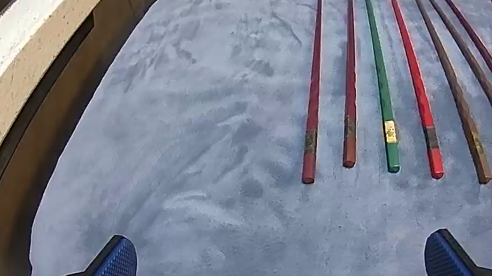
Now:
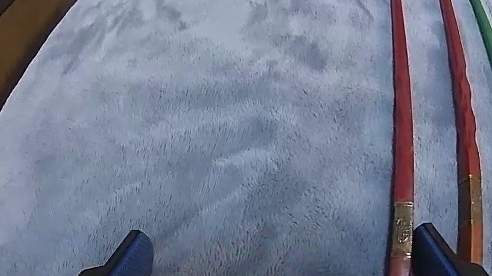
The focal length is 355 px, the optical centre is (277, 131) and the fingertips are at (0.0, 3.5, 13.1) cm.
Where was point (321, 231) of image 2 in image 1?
[269, 147]
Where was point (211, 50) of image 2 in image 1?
[211, 72]
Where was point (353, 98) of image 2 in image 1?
[287, 88]
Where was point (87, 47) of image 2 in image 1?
[136, 76]
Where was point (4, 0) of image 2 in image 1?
[66, 55]
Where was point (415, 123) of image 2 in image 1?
[321, 95]
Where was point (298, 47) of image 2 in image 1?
[258, 66]
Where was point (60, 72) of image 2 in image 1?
[122, 91]
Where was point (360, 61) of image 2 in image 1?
[292, 69]
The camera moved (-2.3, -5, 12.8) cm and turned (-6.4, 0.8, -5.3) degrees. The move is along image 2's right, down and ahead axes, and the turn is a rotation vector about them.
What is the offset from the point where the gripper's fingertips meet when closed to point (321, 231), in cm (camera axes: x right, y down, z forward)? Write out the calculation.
In image 1: (269, 147)
Lens distortion: small
With the camera's turn undone = (269, 147) rotated by (6.4, -0.8, 5.3) degrees = (264, 106)
Shift in y = 106 − 231 = -125 px
Pixels from centre = 106 − 131 = -25 px
Depth = (focal length × move down − pixels from centre × move ahead) / shift = (355 × (-5) − (-25) × 12.8) / (-125) = (-1775 − (-320)) / (-125) = -1455 / (-125) = 11.6 cm
Right of the camera = (x − centre x) × depth / focal length = (321 − 277) × 11.6 / 355 = 1.4 cm
Down from the camera = (y − centre y) × depth / focal length = (231 − 131) × 11.6 / 355 = 3.3 cm
From the fingertips = (right, down, depth) − fingertips = (1.4, 3.3, 11.6) − (0.0, 3.5, 13.1) = (1.4, -0.2, -1.5) cm
If I closed now, would that point be between the fingertips? yes
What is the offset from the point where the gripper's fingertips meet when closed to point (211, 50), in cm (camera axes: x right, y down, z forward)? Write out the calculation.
In image 1: (211, 72)
Lens distortion: small
With the camera's turn undone = (211, 72) rotated by (6.4, -0.8, 5.3) degrees = (212, 24)
Shift in y = 24 − 50 = -26 px
Pixels from centre = 24 − 131 = -107 px
Depth = (focal length × move down − pixels from centre × move ahead) / shift = (355 × (-5) − (-107) × 12.8) / (-26) = (-1775 − (-1369.6)) / (-26) = -405.4 / (-26) = 15.6 cm
Right of the camera ≈ -3.1 cm
Down from the camera ≈ -3.7 cm
From the fingertips = (right, down, depth) − fingertips = (-3.1, -3.7, 15.6) − (0.0, 3.5, 13.1) = (-3.1, -7.2, 2.5) cm
If I closed now, would that point be between the fingertips? no
